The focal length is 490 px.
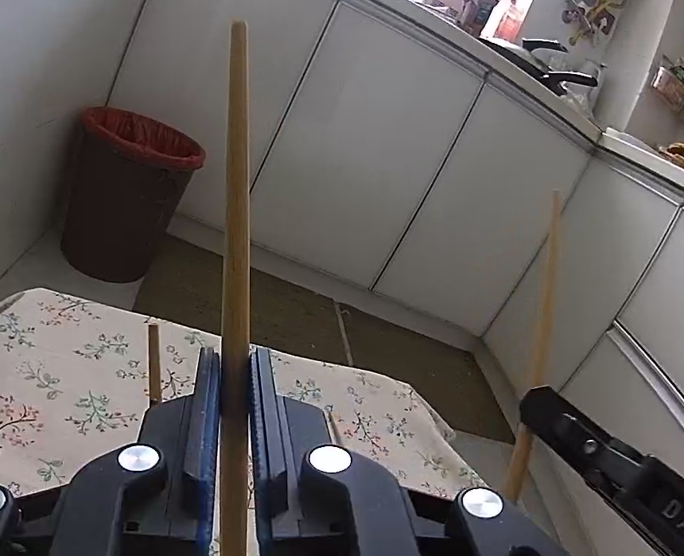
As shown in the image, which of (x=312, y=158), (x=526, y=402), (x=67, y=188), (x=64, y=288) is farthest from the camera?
(x=312, y=158)

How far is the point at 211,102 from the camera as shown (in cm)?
103.8

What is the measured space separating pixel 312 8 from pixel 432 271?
74.1 cm

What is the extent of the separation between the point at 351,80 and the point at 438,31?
24.4 centimetres

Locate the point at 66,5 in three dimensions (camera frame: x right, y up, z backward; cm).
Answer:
(-37.9, 39.6, -54.4)

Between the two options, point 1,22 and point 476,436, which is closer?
point 1,22

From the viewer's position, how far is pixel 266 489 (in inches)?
3.07

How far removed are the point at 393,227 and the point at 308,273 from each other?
0.823ft

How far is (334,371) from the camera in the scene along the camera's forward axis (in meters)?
0.551

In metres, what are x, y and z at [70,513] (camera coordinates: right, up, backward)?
(-0.039, -0.037, -0.059)

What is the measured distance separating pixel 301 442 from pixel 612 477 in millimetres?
121

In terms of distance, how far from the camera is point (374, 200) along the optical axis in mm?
1209

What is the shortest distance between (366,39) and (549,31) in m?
1.014

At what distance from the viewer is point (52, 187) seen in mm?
858

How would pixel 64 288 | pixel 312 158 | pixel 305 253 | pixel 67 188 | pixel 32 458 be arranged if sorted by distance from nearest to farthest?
pixel 32 458, pixel 64 288, pixel 67 188, pixel 312 158, pixel 305 253

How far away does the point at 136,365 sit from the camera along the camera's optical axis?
41.2 cm

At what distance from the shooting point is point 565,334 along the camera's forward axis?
1.144 m

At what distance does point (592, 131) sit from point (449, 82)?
17.86 inches

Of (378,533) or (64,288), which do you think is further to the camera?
(64,288)

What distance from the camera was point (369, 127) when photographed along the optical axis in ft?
3.670

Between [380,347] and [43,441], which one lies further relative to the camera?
[380,347]

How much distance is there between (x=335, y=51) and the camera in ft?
3.361

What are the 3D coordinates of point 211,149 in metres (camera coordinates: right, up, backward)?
(-0.298, 0.300, -1.091)
